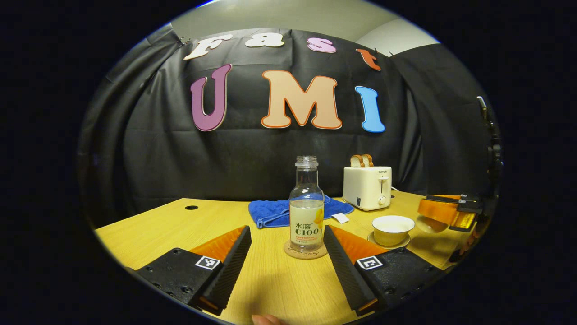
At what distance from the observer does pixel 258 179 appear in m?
0.538

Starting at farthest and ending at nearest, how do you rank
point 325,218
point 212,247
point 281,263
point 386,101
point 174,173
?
point 386,101 > point 174,173 > point 325,218 > point 281,263 > point 212,247

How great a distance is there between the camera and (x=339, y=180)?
58.4 centimetres

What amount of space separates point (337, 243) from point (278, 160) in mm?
455

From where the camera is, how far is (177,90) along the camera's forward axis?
0.443 metres

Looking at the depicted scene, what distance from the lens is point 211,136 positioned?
1.611 ft

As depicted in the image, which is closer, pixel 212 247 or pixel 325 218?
pixel 212 247

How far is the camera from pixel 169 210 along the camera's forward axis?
0.369 metres

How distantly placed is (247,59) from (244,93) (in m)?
0.242

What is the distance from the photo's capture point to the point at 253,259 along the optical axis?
0.612 ft

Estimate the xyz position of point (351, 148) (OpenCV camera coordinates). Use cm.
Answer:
(27.3, -7.9, 57.4)

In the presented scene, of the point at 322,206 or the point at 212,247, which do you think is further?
the point at 322,206

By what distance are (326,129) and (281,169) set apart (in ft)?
0.849

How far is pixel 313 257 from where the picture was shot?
19.0 cm

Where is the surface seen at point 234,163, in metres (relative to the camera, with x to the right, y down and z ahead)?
(-0.205, -0.005, 0.517)

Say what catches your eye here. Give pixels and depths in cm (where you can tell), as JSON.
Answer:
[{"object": "teacup", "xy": [392, 225], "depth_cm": 18.9}, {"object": "water bottle", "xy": [307, 210]}, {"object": "wooden table", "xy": [148, 228]}]

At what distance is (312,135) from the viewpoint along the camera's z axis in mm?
547

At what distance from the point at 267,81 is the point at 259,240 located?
62.0 cm
